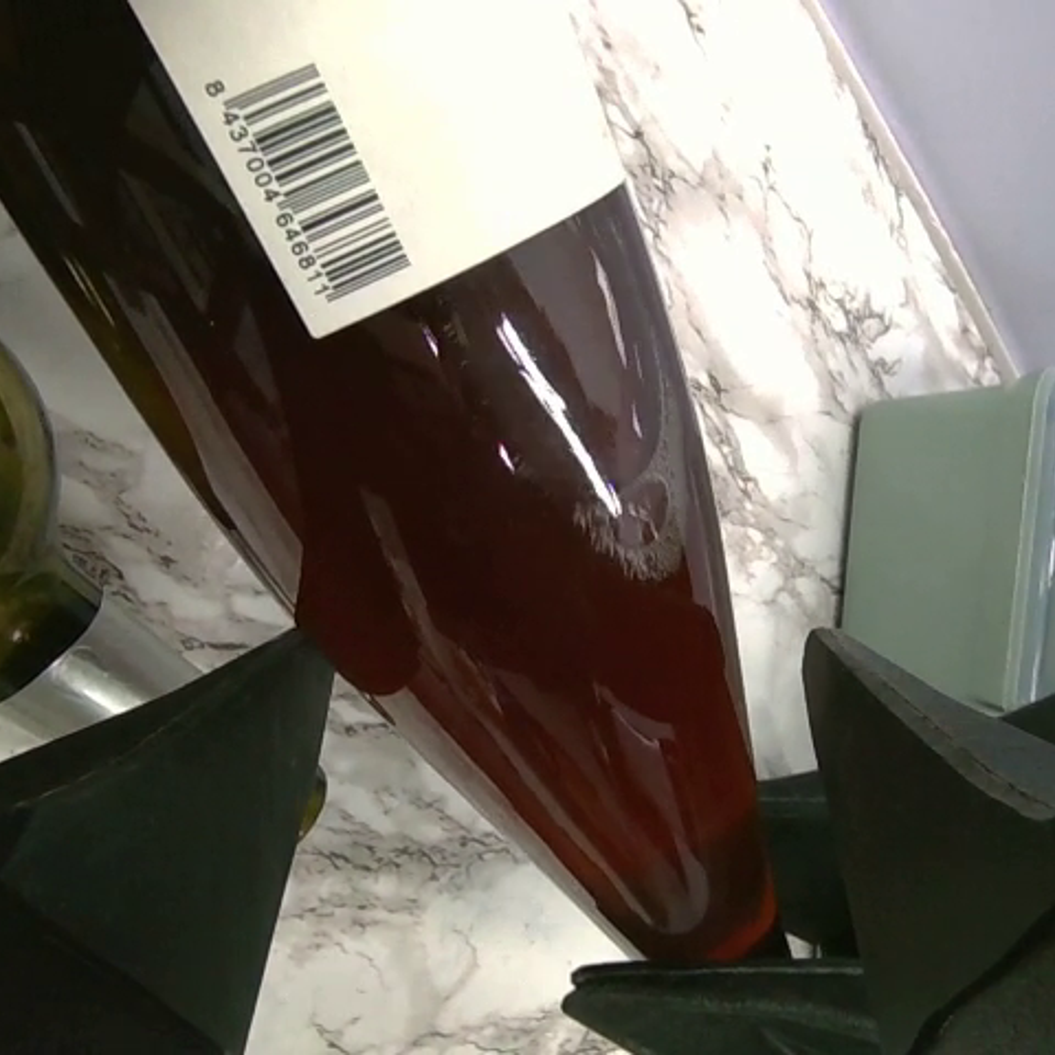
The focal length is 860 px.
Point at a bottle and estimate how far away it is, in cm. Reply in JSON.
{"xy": [330, 218], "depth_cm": 8.7}
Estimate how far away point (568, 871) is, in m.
0.149
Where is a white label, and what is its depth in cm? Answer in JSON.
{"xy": [394, 141], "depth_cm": 8.7}
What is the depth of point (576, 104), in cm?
10.0
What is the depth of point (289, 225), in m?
0.087
